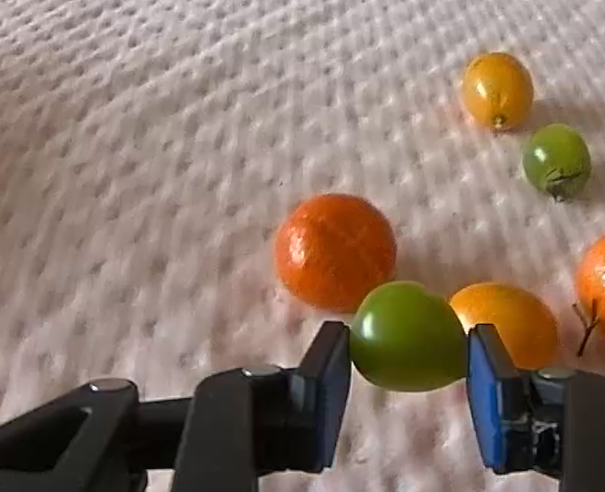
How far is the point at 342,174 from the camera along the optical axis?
28.6 cm

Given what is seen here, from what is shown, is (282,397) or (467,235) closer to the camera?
(282,397)

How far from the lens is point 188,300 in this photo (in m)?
0.239

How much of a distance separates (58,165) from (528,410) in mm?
254

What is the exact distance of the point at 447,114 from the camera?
31.5cm

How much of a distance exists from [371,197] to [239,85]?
0.354 feet

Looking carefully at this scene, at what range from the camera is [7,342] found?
228mm

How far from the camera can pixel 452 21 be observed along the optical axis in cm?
38.5

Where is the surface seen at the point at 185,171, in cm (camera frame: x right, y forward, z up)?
(-5.1, 29.4, 3.2)

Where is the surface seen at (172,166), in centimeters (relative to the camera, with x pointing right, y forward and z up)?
(-5.7, 29.6, 3.4)

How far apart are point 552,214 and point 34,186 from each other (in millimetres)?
221

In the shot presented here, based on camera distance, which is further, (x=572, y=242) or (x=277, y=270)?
(x=572, y=242)

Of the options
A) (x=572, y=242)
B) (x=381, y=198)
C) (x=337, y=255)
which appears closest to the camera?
(x=337, y=255)

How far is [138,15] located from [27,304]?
24.0 centimetres

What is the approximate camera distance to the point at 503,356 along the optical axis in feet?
0.400

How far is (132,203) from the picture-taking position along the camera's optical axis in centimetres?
28.2

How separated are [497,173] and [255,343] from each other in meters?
0.129

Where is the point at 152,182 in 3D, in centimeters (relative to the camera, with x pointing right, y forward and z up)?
(-6.4, 29.0, 2.6)

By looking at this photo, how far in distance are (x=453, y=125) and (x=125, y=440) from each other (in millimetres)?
249

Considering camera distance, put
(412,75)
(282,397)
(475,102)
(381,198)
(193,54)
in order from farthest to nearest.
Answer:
(193,54) > (412,75) > (475,102) > (381,198) > (282,397)

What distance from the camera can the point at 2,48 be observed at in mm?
390

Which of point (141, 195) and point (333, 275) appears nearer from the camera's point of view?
point (333, 275)

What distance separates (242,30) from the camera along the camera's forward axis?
0.387 m
